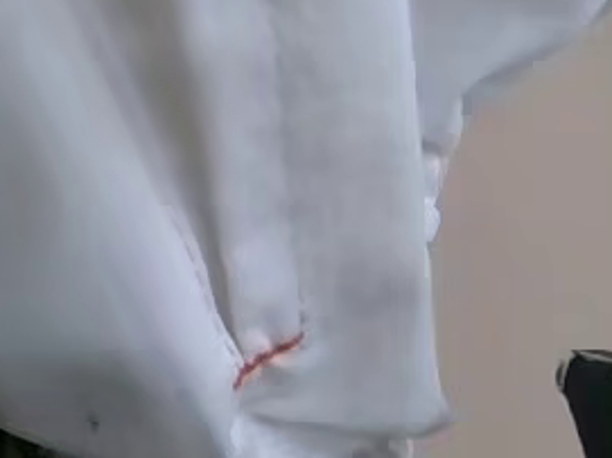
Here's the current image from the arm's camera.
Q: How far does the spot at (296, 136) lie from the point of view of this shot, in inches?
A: Depth: 3.0 in.
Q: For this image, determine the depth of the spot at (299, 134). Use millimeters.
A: Close to 76 mm.
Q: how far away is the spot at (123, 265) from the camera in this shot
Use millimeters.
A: The spot at (123, 265) sits about 70 mm away.
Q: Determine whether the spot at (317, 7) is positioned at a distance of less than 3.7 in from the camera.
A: Yes
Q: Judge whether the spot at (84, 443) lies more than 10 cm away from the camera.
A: No
